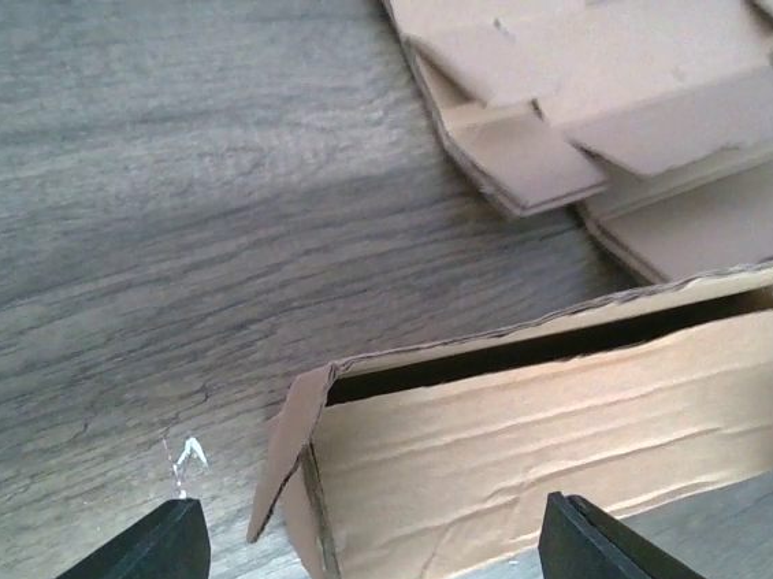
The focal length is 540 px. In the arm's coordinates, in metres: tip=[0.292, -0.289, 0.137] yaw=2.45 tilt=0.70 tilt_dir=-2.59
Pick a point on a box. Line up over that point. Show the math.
Box: at (416, 459)
Going straight down, the gripper lands at: (335, 509)
Offset right in the picture ≈ 0.020 m
Offset up in the picture ≈ 0.012 m
Picture right, in the arm's axes = (cos(yaw), sin(yaw)) = (cos(2.45), sin(2.45)) = (-0.770, 0.638)
Picture up, in the arm's axes = (-sin(yaw), cos(yaw)) = (-0.638, -0.770)
Move = offset right · picture right + offset up · picture up = 0.020 · (-0.770, 0.638) + 0.012 · (-0.638, -0.770) = (-0.023, 0.004) m
New position = tip + move = (0.292, -0.289) + (-0.023, 0.004) = (0.269, -0.285) m
Distance to move = √((-0.023)² + 0.004²) = 0.023 m
Lined up before the move (within 0.02 m)? 0.023 ≥ 0.02, so no
